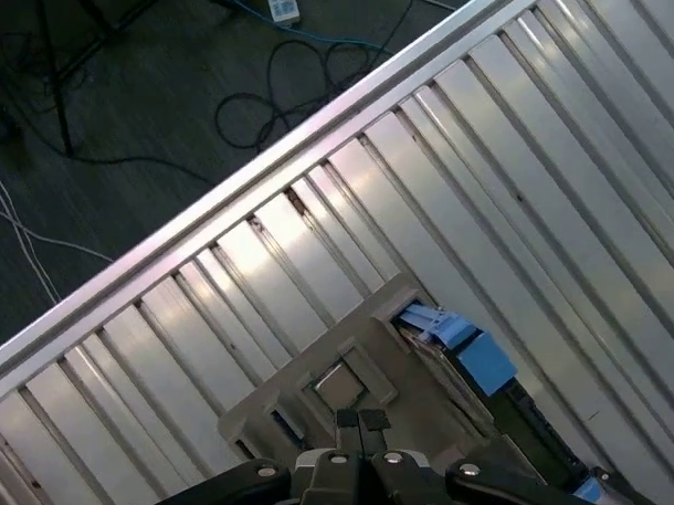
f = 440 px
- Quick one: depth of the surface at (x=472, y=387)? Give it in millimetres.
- 223 millimetres
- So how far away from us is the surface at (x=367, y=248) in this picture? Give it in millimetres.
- 383 millimetres
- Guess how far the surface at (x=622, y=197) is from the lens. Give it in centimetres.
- 39.7 centimetres
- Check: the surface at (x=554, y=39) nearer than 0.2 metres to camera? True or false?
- false
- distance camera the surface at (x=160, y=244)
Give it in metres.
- 0.371 metres
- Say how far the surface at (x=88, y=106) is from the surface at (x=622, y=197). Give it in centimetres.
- 129.5 centimetres
